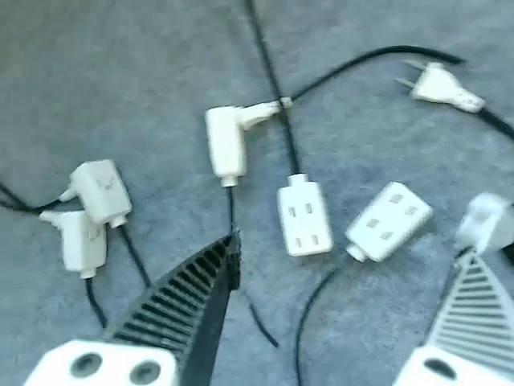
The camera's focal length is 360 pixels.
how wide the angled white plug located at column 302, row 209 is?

roughly 33 millimetres

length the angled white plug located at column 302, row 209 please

58 millimetres, roughly.

